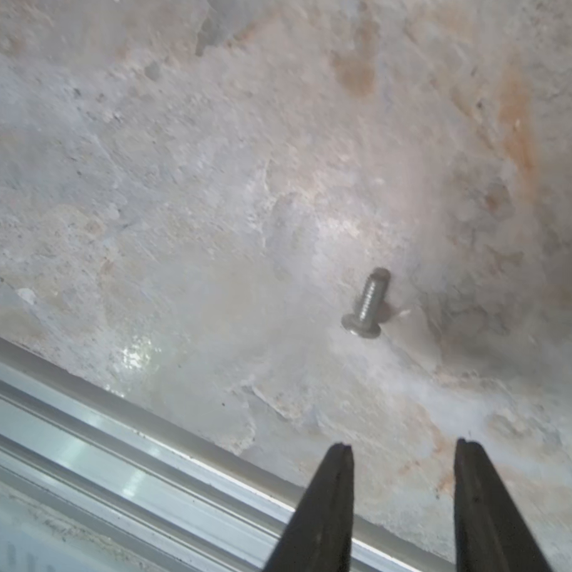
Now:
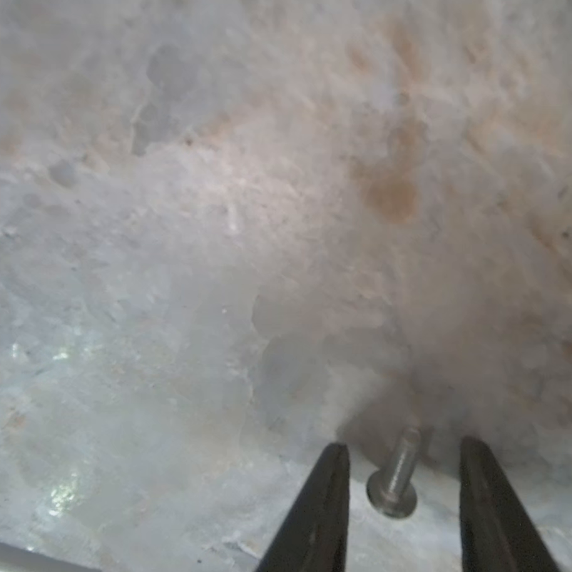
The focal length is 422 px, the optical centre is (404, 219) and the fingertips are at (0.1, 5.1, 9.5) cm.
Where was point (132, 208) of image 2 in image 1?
[193, 94]
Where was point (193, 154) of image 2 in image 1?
[231, 54]
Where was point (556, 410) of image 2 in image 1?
[486, 259]
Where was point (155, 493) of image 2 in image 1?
[194, 336]
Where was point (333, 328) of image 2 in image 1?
[321, 187]
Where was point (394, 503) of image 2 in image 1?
[365, 328]
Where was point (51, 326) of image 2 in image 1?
[136, 189]
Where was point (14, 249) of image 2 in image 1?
[119, 128]
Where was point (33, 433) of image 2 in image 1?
[116, 279]
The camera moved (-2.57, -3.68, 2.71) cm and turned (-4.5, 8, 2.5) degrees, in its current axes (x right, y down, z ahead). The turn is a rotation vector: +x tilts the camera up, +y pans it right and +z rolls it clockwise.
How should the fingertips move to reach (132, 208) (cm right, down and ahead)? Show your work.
Same point in image 1: (193, 94)
Lens distortion: small, but non-square pixels can throw off triangulation
Depth by eye ≈ 8.0 cm
Right of the camera = (x - centre x) * depth / focal length = (132 - 404) * 8.0 / 422 = -5.2 cm
Down from the camera = (y - centre y) * depth / focal length = (208 - 219) * 8.0 / 422 = -0.2 cm
Offset = (right, down, depth) - fingertips = (-5.2, -0.2, 8.0) - (0.1, 5.1, 9.5) = (-5.3, -5.3, -1.5) cm
Between the fingers? no
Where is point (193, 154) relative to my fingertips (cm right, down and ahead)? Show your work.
Same point in image 1: (231, 54)
Lens distortion: small, but non-square pixels can throw off triangulation
Depth by eye ≈ 7.5 cm
Right of the camera = (x - centre x) * depth / focal length = (193 - 404) * 7.5 / 422 = -3.8 cm
Down from the camera = (y - centre y) * depth / focal length = (154 - 219) * 7.5 / 422 = -1.2 cm
Offset = (right, down, depth) - fingertips = (-3.8, -1.2, 7.5) - (0.1, 5.1, 9.5) = (-3.9, -6.3, -2.0) cm
Between the fingers? no
